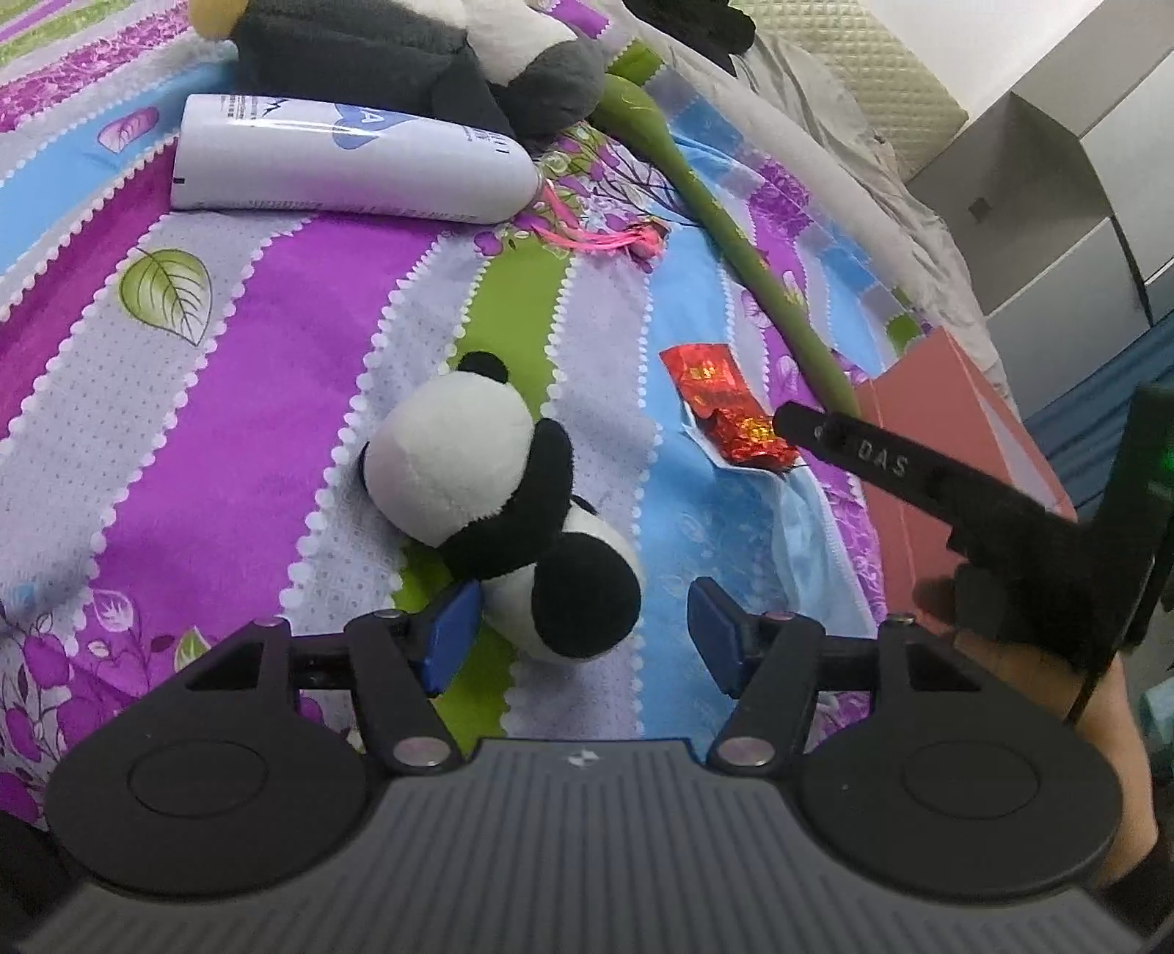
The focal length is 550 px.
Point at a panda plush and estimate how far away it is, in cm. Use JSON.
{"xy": [475, 478], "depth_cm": 14.8}
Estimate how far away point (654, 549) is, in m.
0.247
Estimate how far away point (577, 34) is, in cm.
32.9
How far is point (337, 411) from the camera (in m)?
0.191
